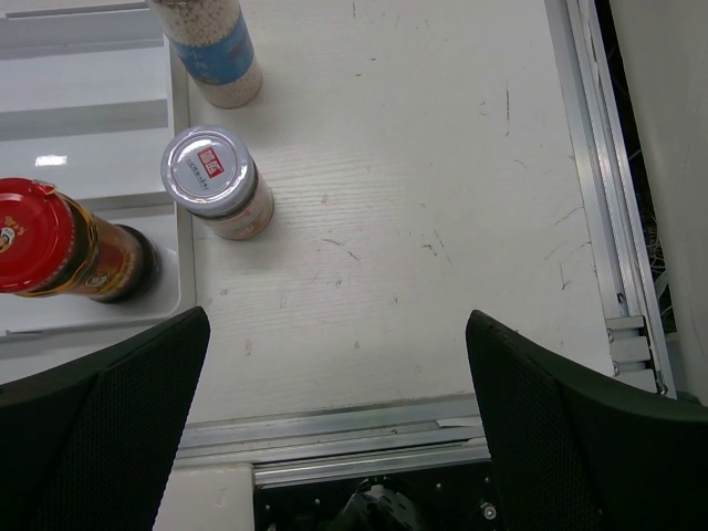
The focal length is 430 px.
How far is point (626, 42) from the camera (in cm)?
45.1
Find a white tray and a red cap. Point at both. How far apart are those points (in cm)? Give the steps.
White tray: pixel (94, 83), depth ≈ 39.0 cm
Red cap: pixel (35, 216), depth ≈ 23.6 cm
Offset in the image plane ≈ 15.3 cm
Depth offset = 39.0 - 23.6 = 15.4 cm
Distance = √(offset in the image plane² + depth offset²) = √(15.3² + 15.4²) = 21.7 cm
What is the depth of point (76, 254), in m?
0.25
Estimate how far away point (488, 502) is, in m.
0.35
